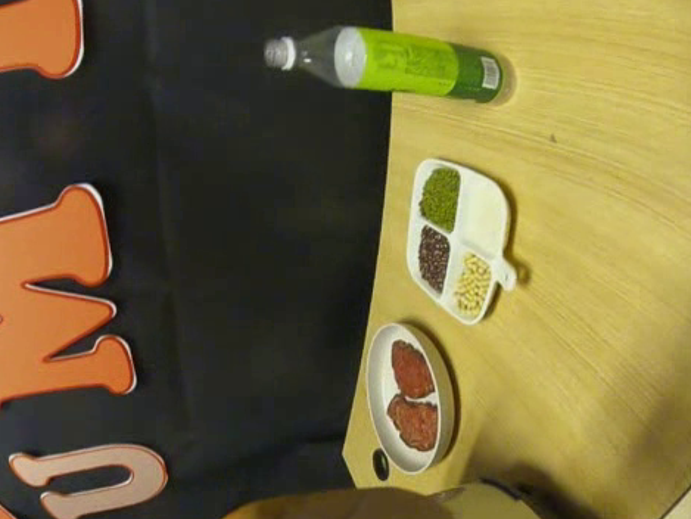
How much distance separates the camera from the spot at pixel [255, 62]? approximately 0.530 m
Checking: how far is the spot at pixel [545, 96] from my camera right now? approximately 0.341 m
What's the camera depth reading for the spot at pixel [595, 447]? approximately 0.313 m
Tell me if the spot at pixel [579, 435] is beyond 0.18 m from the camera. yes
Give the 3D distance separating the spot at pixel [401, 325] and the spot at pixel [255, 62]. approximately 0.412 m
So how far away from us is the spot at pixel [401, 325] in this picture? approximately 0.594 m
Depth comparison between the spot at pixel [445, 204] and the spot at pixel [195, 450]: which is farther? the spot at pixel [195, 450]
